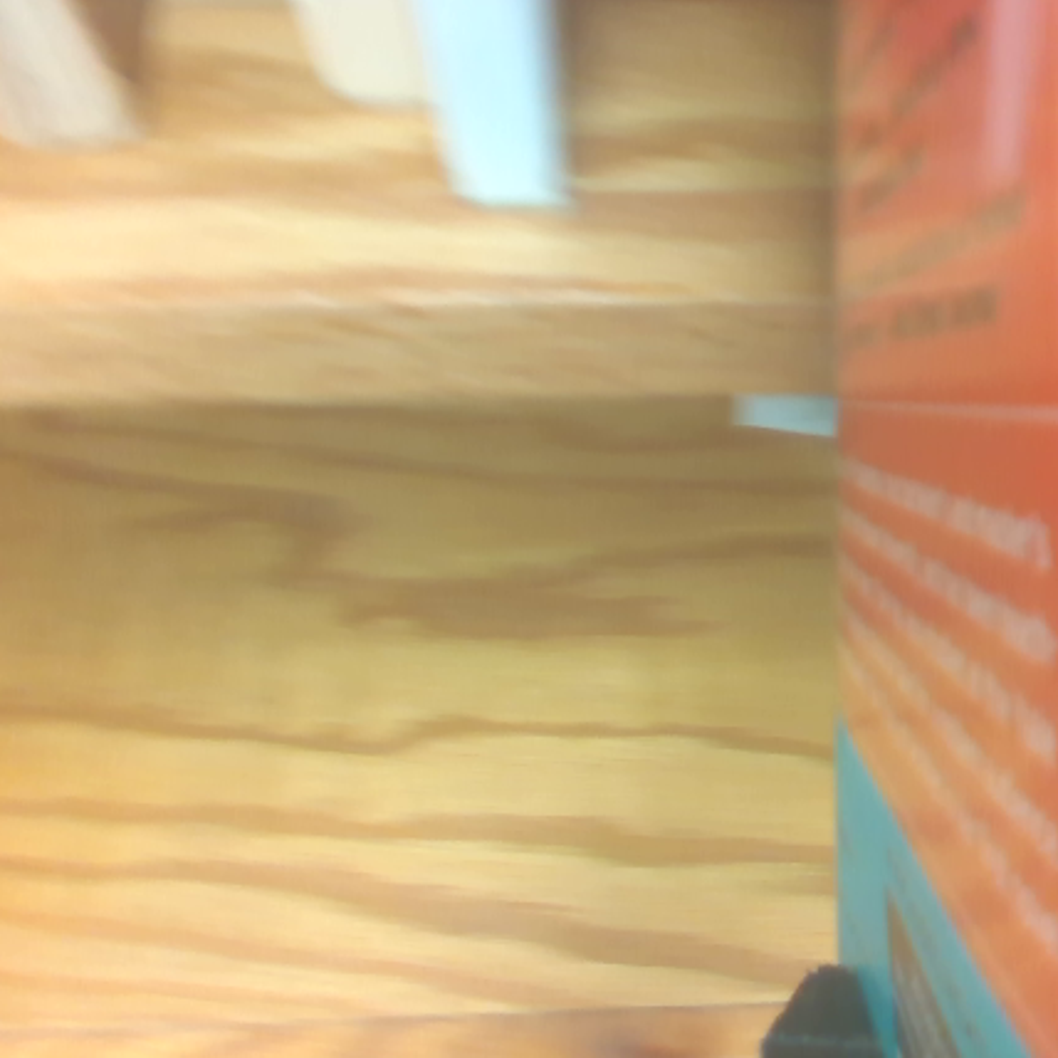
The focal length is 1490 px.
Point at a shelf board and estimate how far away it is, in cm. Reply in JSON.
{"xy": [283, 253], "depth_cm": 18.4}
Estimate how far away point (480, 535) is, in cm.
54.7
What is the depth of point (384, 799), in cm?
48.7
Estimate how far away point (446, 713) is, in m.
0.506
